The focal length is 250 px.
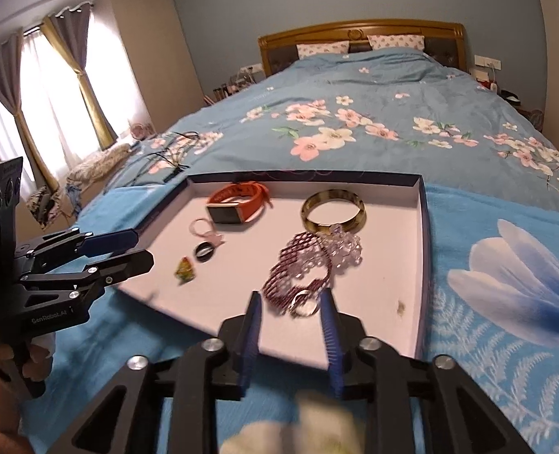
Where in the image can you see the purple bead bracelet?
(293, 265)

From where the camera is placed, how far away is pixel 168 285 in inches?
8.79

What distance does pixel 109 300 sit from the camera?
0.23 meters

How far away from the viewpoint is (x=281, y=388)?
0.432 feet

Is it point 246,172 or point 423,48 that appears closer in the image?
point 246,172

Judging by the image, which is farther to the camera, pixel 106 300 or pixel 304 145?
pixel 304 145

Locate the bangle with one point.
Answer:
[334,210]

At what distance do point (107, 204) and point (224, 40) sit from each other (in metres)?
2.52

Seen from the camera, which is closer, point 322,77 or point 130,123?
point 322,77

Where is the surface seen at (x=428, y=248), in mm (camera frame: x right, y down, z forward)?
(102, 14, 149)

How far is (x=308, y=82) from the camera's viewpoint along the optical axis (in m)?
1.08

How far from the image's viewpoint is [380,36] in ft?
4.51

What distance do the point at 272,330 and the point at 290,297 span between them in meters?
0.03

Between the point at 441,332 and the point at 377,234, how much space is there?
102 millimetres

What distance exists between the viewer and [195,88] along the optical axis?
2510mm

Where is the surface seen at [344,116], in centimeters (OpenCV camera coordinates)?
(18.7, -32.4, 66.6)

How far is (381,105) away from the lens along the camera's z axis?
0.74 m

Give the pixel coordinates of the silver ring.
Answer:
(303, 303)

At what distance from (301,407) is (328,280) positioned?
96 millimetres

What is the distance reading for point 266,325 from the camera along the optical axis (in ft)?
0.55
